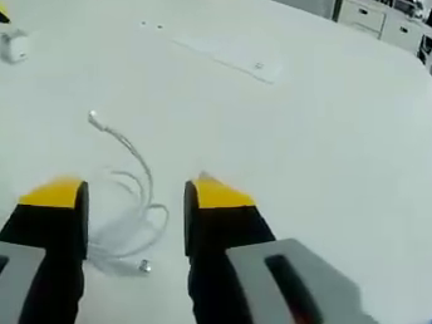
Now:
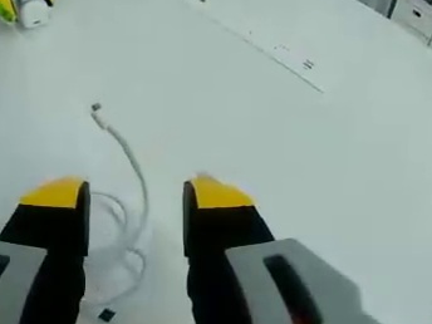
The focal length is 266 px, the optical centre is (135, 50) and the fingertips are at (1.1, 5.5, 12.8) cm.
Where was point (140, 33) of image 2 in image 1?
[107, 58]
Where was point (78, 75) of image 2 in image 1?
[60, 96]
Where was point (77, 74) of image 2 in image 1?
[59, 95]
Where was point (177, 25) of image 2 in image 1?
[139, 49]
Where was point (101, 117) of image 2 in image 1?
[98, 120]
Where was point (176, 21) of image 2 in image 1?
[137, 46]
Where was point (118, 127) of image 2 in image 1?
[115, 127]
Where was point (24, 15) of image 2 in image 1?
[11, 49]
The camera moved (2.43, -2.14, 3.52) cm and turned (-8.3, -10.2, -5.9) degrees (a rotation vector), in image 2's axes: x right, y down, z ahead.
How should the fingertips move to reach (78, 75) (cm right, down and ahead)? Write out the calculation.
Same point in image 1: (60, 96)
Lens distortion: small
With the camera's turn undone = (60, 96) rotated by (8.3, 10.2, 5.9) degrees = (108, 51)
Shift in x = 108 - 78 = 30 px
Pixels from centre = 108 - 135 = -27 px
Depth = (focal length × move right - pixels from centre × move ahead) / shift = (266 × 2.43 - (-27) × 3.52) / 30 = (646.38 - (-95.04)) / 30 = 741.42 / 30 = 24.7 cm
Right of the camera = (x - centre x) × depth / focal length = (78 - 135) × 24.7 / 266 = -5.3 cm
Down from the camera = (y - centre y) × depth / focal length = (75 - 50) × 24.7 / 266 = 2.3 cm
From the fingertips = (right, down, depth) - fingertips = (-5.3, 2.3, 24.7) - (1.1, 5.5, 12.8) = (-6.4, -3.2, 11.9) cm
Would closing now pinch that exact spot? no
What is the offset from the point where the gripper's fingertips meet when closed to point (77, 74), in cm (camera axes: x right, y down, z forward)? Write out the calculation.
Same point in image 1: (59, 95)
Lens distortion: small
With the camera's turn undone = (59, 95) rotated by (8.3, 10.2, 5.9) degrees = (107, 50)
Shift in x = 107 - 77 = 30 px
Pixels from centre = 107 - 135 = -28 px
Depth = (focal length × move right - pixels from centre × move ahead) / shift = (266 × 2.43 - (-28) × 3.52) / 30 = (646.38 - (-98.56)) / 30 = 744.94 / 30 = 24.8 cm
Right of the camera ≈ -5.6 cm
Down from the camera ≈ 2.3 cm
From the fingertips = (right, down, depth) - fingertips = (-5.6, 2.3, 24.8) - (1.1, 5.5, 12.8) = (-6.7, -3.2, 12.0) cm
Would closing now pinch that exact spot? no
